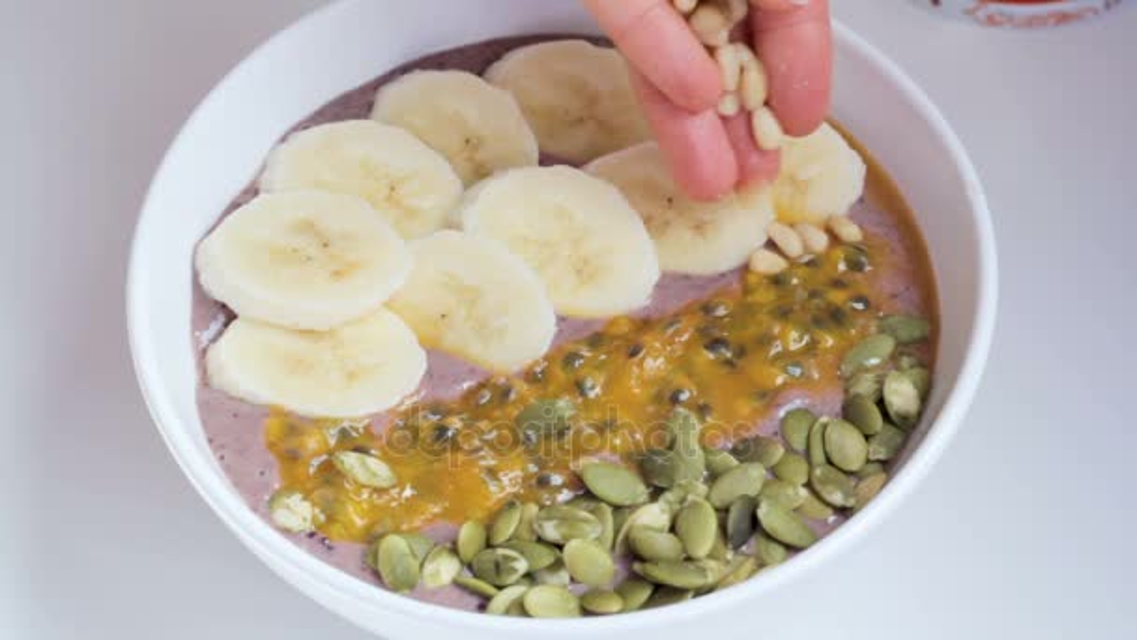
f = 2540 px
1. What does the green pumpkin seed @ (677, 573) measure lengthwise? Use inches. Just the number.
0.5
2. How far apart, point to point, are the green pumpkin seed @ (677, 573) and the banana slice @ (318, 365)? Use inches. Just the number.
2.8
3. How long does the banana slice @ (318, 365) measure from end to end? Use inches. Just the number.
1.4
